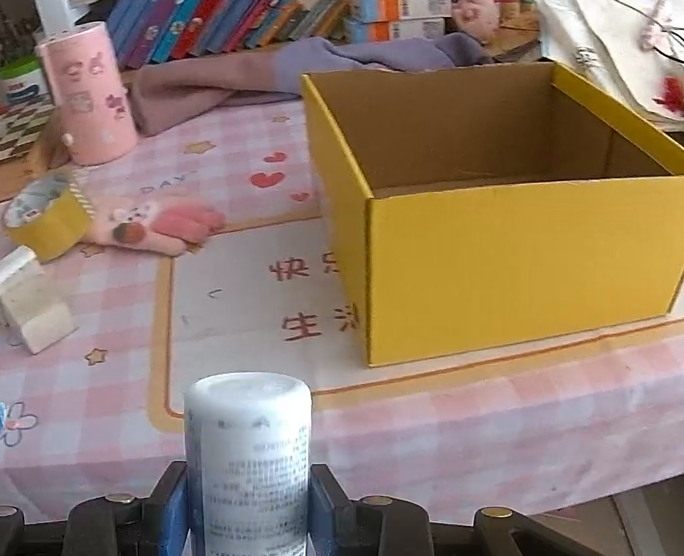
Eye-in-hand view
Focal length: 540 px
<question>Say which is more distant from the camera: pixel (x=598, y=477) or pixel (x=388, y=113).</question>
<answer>pixel (x=388, y=113)</answer>
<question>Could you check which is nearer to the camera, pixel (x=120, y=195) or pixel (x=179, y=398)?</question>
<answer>pixel (x=179, y=398)</answer>
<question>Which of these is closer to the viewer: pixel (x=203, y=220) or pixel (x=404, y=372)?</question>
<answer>pixel (x=404, y=372)</answer>
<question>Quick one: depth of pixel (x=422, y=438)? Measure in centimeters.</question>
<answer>roughly 30.3 cm</answer>
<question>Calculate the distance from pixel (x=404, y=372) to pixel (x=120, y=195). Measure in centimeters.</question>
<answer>roughly 33.3 cm</answer>
